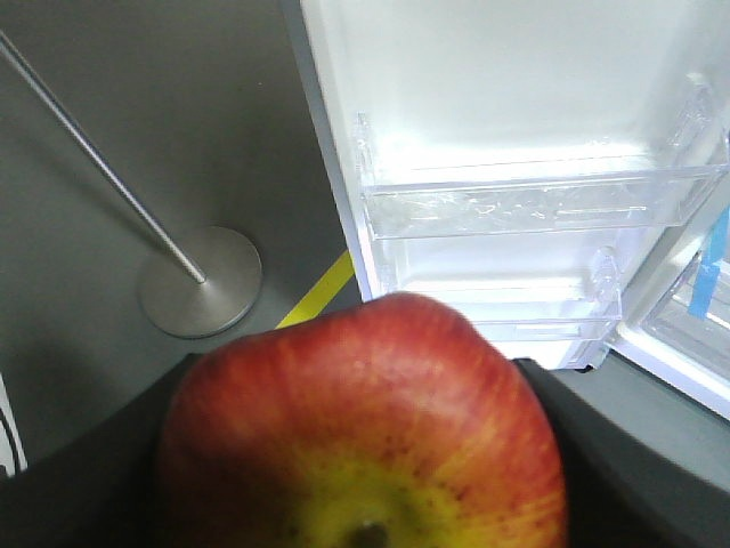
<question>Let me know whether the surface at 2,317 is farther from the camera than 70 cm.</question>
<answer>Yes</answer>
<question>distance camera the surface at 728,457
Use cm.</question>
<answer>97.2 cm or so.</answer>
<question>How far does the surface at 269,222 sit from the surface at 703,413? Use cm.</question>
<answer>That's roughly 96.2 cm.</answer>
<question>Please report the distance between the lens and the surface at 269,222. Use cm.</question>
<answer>134.5 cm.</answer>
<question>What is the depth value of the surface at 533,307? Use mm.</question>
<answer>It's about 709 mm away.</answer>
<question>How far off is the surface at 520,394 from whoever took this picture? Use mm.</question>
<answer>Around 89 mm.</answer>
